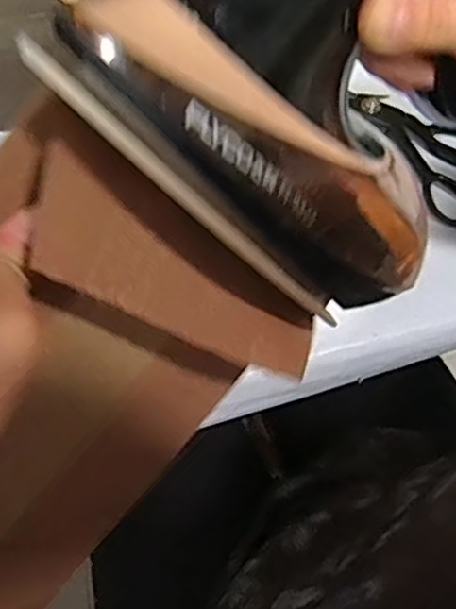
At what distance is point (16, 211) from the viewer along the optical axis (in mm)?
205

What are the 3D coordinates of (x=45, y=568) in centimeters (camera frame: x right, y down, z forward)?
(-9.2, 13.0, 31.5)

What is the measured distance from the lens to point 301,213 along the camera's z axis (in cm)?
21.8

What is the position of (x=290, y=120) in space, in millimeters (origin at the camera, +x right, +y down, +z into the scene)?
(20, -62, 208)

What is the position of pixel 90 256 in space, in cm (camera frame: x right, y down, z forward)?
(-4.8, -1.7, 21.0)

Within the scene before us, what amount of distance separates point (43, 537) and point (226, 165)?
21.2cm

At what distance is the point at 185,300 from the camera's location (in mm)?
244

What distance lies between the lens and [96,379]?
0.273 metres

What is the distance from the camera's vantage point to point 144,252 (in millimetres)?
224

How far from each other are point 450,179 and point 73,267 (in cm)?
39.9

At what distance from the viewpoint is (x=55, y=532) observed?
309mm

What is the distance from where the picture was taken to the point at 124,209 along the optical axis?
8.38 inches

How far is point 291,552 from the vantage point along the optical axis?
0.446 meters

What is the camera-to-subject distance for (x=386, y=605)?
0.287 m
